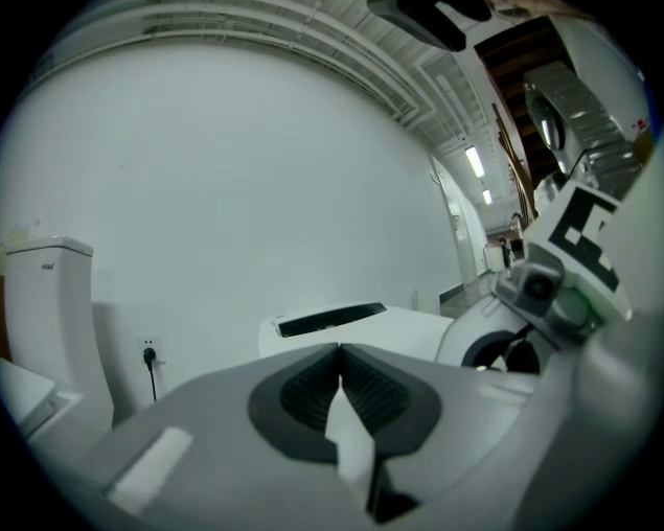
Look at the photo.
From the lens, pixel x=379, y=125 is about 125.0cm away.
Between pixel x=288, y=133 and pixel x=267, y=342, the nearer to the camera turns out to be pixel x=267, y=342.
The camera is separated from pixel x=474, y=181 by 286.5cm.
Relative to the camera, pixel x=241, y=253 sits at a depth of 48.7cm.
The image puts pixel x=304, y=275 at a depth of 59.7cm.
